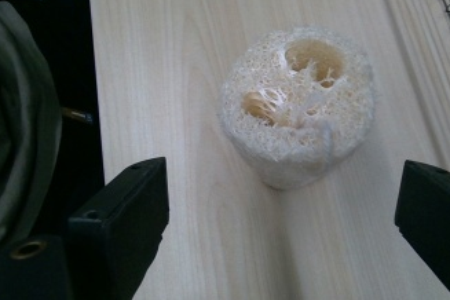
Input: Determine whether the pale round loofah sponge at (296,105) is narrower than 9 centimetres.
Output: Yes
